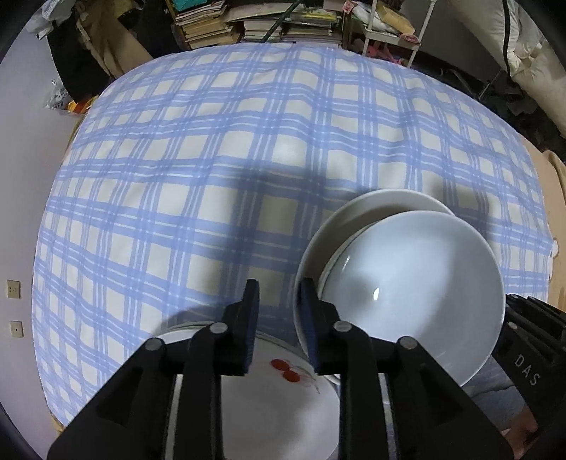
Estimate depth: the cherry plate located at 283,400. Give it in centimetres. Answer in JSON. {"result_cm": 14}
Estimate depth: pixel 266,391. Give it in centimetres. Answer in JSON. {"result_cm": 14}
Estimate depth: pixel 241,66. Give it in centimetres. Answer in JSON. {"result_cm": 22}
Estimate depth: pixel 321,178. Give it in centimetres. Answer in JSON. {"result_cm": 18}
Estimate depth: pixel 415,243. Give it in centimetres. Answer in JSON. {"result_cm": 12}
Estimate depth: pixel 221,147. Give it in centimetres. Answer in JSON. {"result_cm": 18}
